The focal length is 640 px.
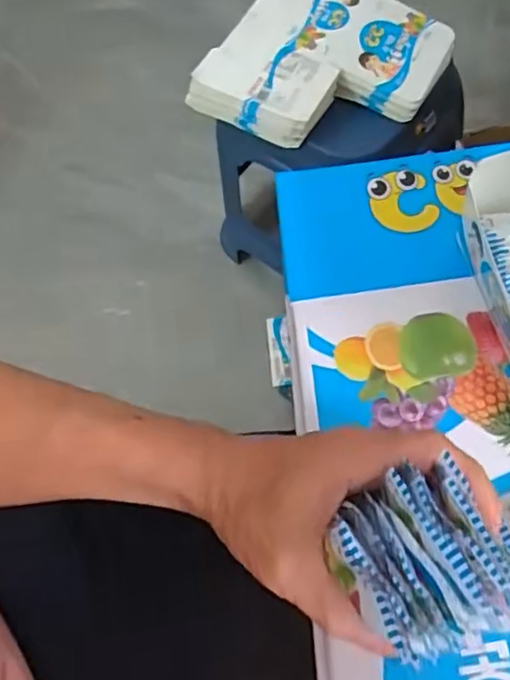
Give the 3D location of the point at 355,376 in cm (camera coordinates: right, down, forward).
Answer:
(6.6, 2.1, 42.1)

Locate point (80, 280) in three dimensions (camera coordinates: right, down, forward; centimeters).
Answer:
(-32.9, -12.0, 124.2)

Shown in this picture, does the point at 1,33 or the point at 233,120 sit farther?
the point at 1,33

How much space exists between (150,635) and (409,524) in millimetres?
240

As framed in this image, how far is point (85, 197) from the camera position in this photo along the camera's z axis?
4.249 ft

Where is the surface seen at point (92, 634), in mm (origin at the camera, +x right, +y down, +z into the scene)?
(-101, 181, 460)

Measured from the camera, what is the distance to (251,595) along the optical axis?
474mm

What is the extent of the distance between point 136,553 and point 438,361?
0.24 metres

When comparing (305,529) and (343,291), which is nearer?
(305,529)

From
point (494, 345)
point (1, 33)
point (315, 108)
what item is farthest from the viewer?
point (1, 33)

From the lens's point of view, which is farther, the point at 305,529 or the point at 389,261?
the point at 389,261

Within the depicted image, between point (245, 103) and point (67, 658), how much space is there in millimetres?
563

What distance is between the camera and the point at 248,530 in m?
0.33

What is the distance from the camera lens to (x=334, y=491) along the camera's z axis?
32.5 centimetres

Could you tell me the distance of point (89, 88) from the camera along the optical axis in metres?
1.27

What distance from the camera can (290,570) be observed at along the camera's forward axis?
1.063ft

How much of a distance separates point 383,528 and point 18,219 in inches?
46.97

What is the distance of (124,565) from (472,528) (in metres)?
0.26

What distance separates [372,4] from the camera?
30.28 inches

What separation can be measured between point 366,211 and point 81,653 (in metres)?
0.34

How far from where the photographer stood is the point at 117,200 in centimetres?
128.2

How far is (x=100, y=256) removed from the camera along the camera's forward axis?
1.24 m

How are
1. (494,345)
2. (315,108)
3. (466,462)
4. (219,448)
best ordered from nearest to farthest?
(466,462)
(219,448)
(494,345)
(315,108)
